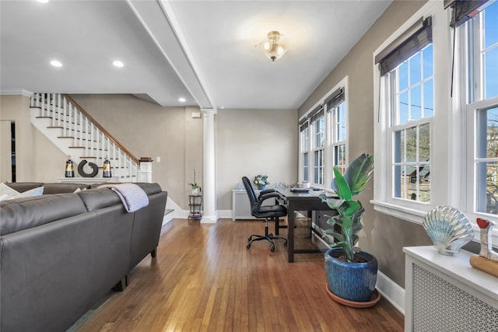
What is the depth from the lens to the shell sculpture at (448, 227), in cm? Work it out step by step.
Edges: (433, 208), (458, 253)
Actual span across the view ≈ 25.8 cm
Span in pixels = sqrt((458 - 433)^2 + (253 - 208)^2) = 51 px
Focal length ≈ 220 px
Distance from the camera = focal length * actual span / span in pixels = 220 * 25.8 / 51 = 111.3 cm
